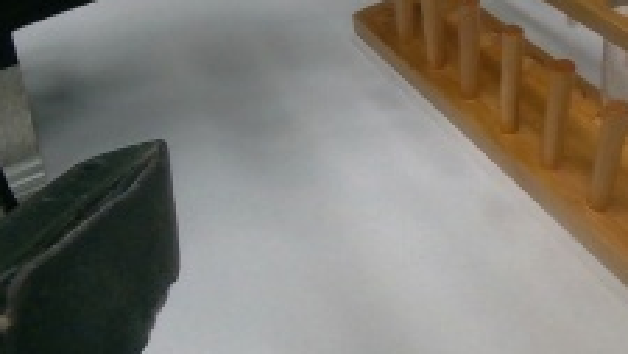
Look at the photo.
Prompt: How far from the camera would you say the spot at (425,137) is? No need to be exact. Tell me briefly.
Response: The spot at (425,137) appears at a camera distance of 31 cm.

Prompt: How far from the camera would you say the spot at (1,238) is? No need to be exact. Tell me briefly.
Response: The spot at (1,238) appears at a camera distance of 7 cm.

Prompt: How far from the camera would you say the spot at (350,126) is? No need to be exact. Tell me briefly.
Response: The spot at (350,126) appears at a camera distance of 33 cm.

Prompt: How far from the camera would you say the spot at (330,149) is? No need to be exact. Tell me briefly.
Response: The spot at (330,149) appears at a camera distance of 32 cm.

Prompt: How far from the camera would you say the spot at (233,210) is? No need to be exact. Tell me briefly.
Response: The spot at (233,210) appears at a camera distance of 30 cm.

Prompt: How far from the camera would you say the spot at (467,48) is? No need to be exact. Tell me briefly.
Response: The spot at (467,48) appears at a camera distance of 28 cm.

